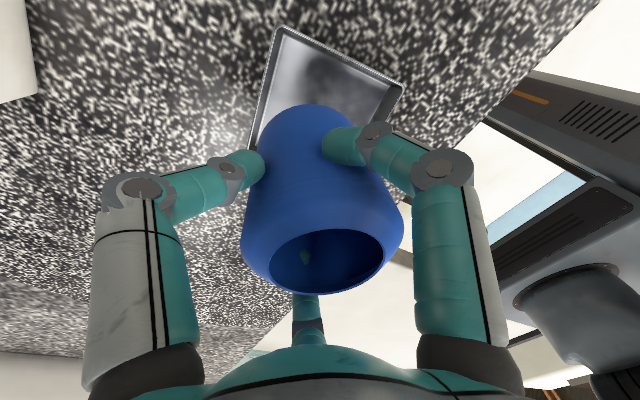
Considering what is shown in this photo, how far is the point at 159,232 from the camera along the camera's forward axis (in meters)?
0.06

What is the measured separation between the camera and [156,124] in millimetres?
248

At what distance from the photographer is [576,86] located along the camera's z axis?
40.5cm

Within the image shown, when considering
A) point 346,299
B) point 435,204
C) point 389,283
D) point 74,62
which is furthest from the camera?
point 346,299

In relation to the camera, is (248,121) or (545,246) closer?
(248,121)

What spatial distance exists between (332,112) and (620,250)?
49.7cm

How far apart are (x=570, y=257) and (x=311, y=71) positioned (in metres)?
0.46

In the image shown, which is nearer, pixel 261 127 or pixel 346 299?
pixel 261 127

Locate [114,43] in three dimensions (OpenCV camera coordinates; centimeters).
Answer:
(-18.4, -14.0, 20.1)

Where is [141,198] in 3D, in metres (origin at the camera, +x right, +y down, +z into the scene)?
(-0.051, 0.000, 0.064)

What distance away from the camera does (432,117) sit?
0.863ft

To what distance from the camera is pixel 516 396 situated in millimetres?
38

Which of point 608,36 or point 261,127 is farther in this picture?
point 608,36

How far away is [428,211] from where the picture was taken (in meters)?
0.06

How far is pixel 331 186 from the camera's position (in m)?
0.10

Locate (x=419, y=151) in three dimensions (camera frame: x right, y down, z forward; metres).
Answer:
(0.034, -0.017, 0.077)

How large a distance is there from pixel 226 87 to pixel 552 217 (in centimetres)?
52.2

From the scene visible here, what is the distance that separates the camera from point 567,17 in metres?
0.21

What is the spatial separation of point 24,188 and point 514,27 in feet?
1.93

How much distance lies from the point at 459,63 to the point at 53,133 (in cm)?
44.1

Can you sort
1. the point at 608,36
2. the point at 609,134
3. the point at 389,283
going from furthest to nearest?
the point at 608,36 → the point at 389,283 → the point at 609,134

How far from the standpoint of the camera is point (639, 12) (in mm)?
957

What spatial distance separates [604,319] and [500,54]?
1.308 feet
